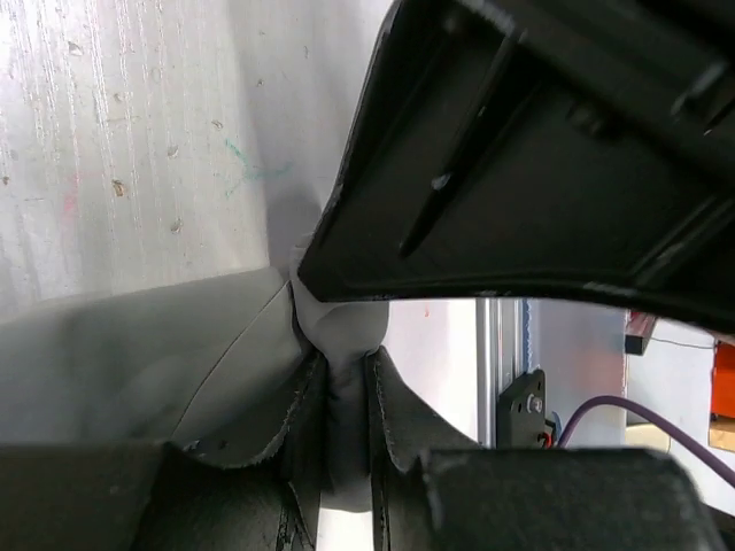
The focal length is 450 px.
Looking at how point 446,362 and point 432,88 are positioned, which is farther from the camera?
point 446,362

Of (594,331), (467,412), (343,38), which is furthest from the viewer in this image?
(594,331)

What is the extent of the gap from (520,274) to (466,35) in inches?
1.78

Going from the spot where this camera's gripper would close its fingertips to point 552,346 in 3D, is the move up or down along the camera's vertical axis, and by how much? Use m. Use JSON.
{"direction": "down", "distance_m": 0.031}

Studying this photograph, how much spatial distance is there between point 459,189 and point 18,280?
8.7cm

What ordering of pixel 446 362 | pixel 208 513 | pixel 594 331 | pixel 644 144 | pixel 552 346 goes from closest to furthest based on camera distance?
pixel 208 513 → pixel 644 144 → pixel 446 362 → pixel 552 346 → pixel 594 331

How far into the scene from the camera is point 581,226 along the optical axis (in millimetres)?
75

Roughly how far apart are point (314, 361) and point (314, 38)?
0.102 m

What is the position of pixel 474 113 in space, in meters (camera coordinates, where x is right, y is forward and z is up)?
(0.017, 0.077, 0.029)

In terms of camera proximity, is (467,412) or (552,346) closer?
(467,412)

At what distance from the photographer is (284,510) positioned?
6.3 cm

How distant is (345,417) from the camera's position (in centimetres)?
12.9

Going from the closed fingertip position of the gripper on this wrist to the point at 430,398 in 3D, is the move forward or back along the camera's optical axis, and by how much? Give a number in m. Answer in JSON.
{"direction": "forward", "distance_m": 0.071}

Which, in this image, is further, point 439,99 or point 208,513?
point 439,99

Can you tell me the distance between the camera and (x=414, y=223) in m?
0.096

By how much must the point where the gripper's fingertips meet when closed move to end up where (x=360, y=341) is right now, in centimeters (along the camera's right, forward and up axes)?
(0.4, -1.6, 0.6)

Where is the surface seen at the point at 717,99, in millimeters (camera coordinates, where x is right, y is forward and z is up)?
(42, 55, 22)

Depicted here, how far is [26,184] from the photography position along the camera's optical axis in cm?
8.5

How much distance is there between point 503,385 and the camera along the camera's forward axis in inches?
11.44

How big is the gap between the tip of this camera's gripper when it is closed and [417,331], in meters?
0.064

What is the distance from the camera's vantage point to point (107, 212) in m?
0.097

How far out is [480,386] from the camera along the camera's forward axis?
26.6 cm

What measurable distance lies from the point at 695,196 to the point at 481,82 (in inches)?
1.58

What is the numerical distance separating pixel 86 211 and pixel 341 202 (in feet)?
0.180

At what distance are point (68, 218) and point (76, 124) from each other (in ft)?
0.064

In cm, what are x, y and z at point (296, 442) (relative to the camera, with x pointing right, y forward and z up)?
(-1.3, 7.5, -2.8)

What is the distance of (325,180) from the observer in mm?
152
